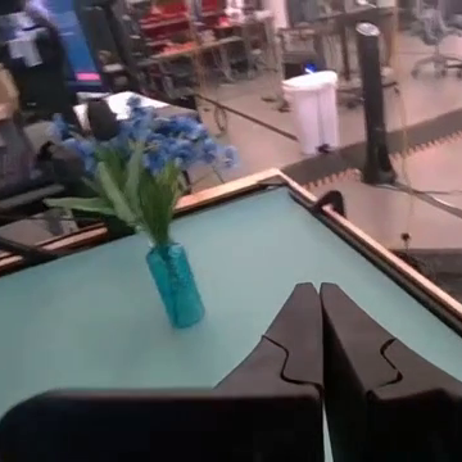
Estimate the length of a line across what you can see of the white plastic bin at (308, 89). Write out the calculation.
Physical size ≈ 59.1 cm
Edge pixels: (308, 75), (325, 144)
Size in pixels = √((325 − 308)² + (144 − 75)²) = 71 px
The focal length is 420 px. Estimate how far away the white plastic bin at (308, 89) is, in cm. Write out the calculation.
Distance = focal length × physical size / size in pixels = 420 × 59.1 / 71 = 349.6 cm
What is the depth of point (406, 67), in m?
4.883
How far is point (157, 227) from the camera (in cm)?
54.3
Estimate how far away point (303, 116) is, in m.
3.474
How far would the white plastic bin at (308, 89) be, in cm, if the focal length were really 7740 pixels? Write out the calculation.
Distance = focal length × physical size / size in pixels = 7740 × 59.1 / 71 = 6442.7 cm
